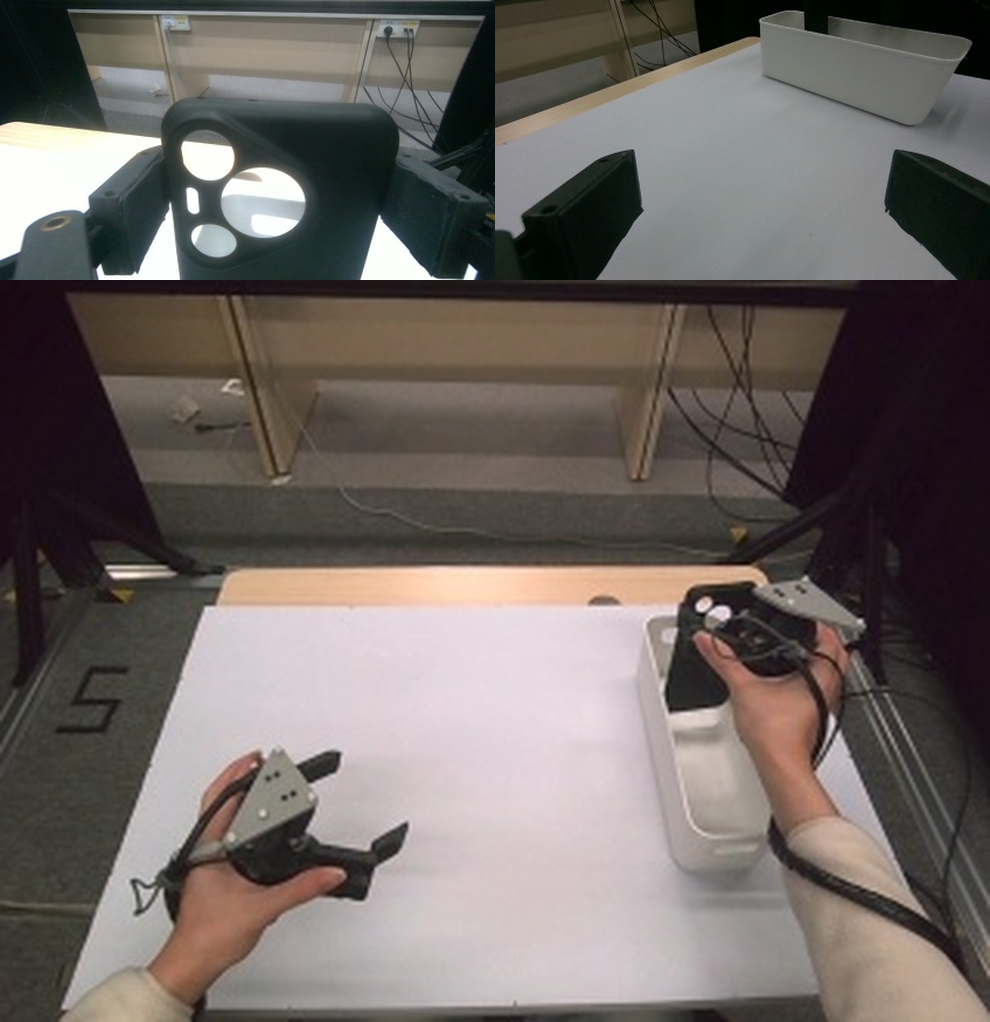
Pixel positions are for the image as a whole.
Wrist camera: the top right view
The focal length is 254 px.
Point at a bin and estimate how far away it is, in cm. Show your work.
Pixel: (869, 75)
Edge pixels: (761, 36), (946, 84)
Span in the image = √((946 - 761)² + (84 - 36)²) = 191 px
Real span ≈ 25.8 cm
Depth = focal length · real span / span in the image = 254 · 25.8 / 191 = 34.3 cm
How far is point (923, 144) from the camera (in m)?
0.312
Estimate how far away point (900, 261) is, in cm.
20.0
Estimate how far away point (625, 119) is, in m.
0.361
